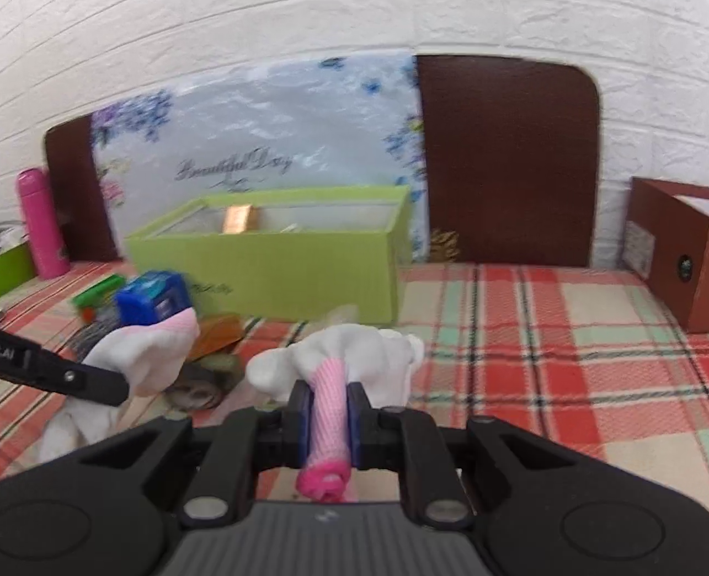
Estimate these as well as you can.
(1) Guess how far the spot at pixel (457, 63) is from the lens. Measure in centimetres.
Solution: I'd estimate 39 centimetres.
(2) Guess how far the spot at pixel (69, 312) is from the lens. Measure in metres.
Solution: I'd estimate 0.43 metres.
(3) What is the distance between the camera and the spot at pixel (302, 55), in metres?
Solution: 0.44 metres from the camera.
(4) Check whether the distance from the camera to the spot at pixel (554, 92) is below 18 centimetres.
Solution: no
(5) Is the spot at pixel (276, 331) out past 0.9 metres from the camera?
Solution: no
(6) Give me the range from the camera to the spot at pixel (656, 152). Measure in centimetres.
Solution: 38 centimetres from the camera.
